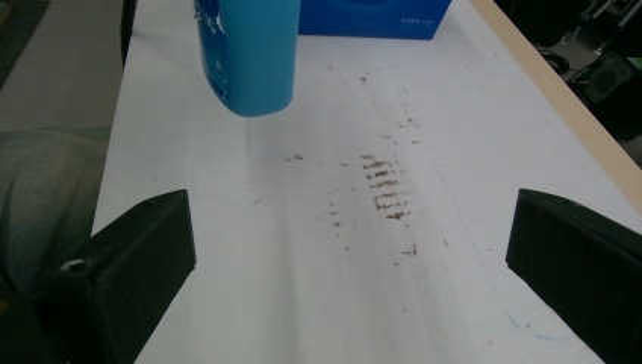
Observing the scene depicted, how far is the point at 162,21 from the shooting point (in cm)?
39.0

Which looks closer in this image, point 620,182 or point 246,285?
point 246,285

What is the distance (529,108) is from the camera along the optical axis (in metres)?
0.41

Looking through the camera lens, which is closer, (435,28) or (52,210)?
(52,210)

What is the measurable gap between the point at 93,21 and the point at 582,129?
1.68 metres

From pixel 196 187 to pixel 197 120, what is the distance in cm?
7.6

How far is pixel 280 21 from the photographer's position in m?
0.16

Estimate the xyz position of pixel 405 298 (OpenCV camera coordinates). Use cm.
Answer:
(6.4, 8.8, 24.9)

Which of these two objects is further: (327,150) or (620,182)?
(620,182)

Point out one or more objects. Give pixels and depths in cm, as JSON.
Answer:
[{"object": "blue box", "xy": [374, 17], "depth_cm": 41.4}, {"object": "bottle", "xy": [249, 52], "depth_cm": 16.7}]

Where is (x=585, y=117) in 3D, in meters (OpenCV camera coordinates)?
(0.338, -0.082, 0.417)

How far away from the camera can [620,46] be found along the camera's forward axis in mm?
1421

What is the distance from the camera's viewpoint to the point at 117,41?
1.30 metres

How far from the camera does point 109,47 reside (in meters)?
1.28

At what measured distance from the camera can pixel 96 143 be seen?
402mm

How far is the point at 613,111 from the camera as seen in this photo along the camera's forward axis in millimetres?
1404

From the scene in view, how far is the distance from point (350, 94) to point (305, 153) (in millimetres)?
103

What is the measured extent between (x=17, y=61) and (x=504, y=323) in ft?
5.27
